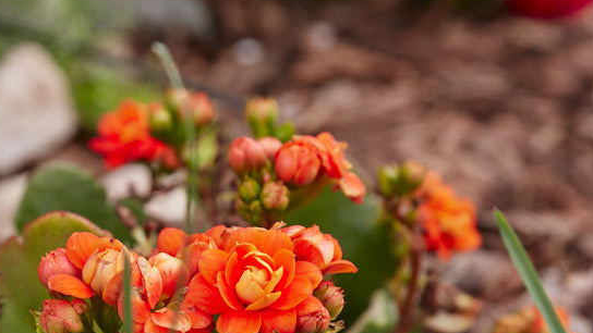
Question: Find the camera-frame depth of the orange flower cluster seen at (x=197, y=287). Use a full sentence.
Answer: The distance between the lens and the orange flower cluster seen at (x=197, y=287) is 18.7 cm.

